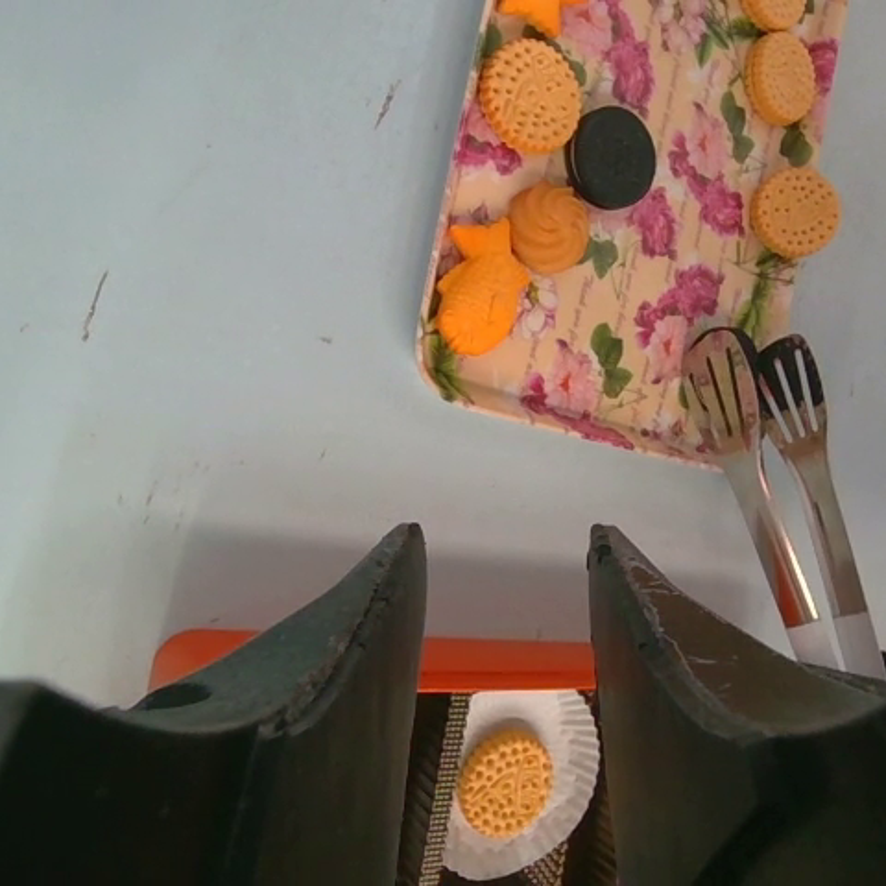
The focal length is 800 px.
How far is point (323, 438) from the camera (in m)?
0.323
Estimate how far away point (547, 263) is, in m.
0.357
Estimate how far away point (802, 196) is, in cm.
42.7
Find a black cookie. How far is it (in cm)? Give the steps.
Location: (610, 157)
Edge pixels: (610, 106), (610, 209)
Size in pixels = 209 - 106 = 103 px
Physical size ≈ 4.7 cm
Distance from the camera = focal length × physical size / size in pixels = 800 × 4.7 / 103 = 36.5 cm
